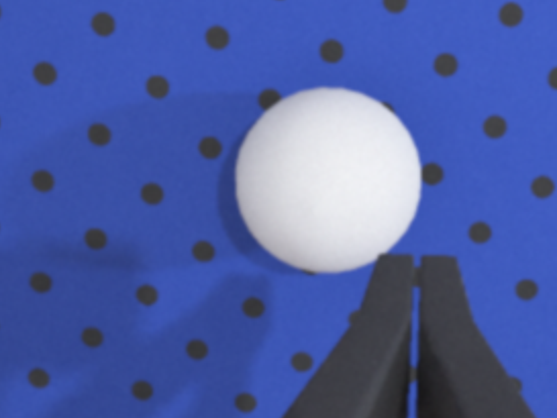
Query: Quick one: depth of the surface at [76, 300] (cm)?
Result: Looks like 35 cm.
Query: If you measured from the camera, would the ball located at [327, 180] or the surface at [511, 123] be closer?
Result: The ball located at [327, 180], by the look of it.
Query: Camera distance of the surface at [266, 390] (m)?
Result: The surface at [266, 390] sits about 0.35 m away.
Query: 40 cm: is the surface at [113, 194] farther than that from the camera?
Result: No.
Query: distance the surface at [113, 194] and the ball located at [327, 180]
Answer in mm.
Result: Looks like 100 mm.
